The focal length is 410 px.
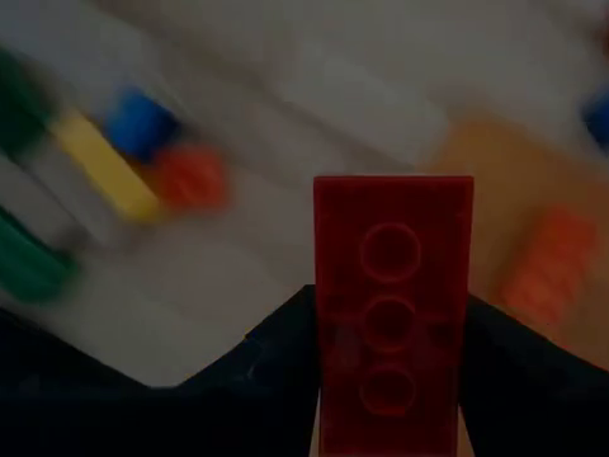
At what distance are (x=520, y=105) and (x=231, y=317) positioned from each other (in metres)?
0.227

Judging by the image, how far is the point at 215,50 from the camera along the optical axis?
0.268m

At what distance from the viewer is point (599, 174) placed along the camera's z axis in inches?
9.55

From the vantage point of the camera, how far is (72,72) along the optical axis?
0.278m

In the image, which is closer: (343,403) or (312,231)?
(343,403)

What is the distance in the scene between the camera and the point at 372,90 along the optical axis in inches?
10.14

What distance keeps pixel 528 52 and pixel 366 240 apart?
238 millimetres

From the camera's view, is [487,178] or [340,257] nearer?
[340,257]

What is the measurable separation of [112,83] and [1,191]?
0.303 feet

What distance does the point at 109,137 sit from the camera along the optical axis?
24.2cm

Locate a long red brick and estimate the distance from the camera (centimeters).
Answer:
[391,254], 8.3 centimeters

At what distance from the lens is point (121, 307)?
275 millimetres

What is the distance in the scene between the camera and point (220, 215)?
268 millimetres

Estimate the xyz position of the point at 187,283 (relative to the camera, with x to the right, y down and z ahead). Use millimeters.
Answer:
(-73, 35, 270)

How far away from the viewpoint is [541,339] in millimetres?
72

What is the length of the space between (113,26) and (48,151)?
0.292 feet

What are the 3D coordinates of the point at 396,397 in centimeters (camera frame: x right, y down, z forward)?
(2.0, 3.6, 8.6)

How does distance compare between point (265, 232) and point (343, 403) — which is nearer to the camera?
point (343, 403)
